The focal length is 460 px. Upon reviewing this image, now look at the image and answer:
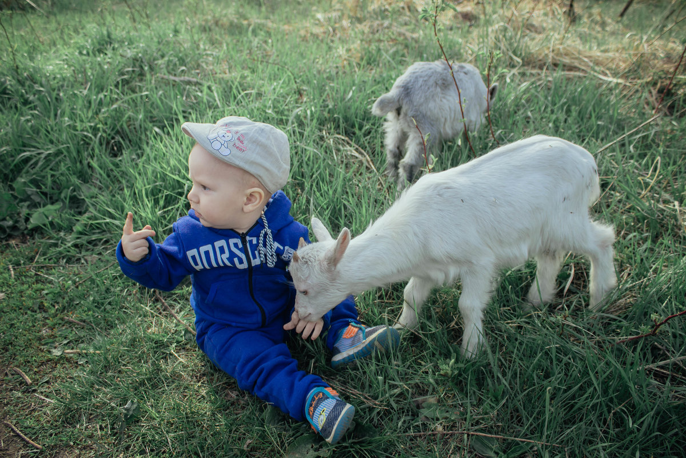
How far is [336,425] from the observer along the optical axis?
2.13 metres

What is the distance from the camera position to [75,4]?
7.15 metres

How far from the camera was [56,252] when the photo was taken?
3.46 m

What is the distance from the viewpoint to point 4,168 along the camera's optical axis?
3938 millimetres

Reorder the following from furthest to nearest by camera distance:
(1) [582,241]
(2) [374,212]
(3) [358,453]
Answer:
(2) [374,212] → (1) [582,241] → (3) [358,453]

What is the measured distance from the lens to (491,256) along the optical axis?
2510 millimetres

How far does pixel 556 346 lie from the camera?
2482mm

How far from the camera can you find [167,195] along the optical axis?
3586mm

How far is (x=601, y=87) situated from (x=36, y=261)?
5.19 meters

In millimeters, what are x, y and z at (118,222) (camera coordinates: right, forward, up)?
(-1665, 3422, 49)

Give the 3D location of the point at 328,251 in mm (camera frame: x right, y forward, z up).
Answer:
(-73, 2324, -111)

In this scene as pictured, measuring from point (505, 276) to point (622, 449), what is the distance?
115cm

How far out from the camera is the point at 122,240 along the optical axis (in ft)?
7.40

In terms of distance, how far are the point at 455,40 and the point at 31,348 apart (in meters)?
4.93

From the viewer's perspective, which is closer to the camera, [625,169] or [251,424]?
[251,424]

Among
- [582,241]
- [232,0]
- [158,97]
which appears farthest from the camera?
[232,0]

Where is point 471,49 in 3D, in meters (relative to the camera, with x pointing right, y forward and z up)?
(1.35, 4.84, 1.88)

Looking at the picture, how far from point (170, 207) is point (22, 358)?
4.29ft

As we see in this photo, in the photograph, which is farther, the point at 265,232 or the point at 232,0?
the point at 232,0

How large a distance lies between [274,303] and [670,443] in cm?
205

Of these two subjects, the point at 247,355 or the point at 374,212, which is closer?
the point at 247,355

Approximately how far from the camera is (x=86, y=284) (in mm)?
3186

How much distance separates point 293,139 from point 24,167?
231 cm
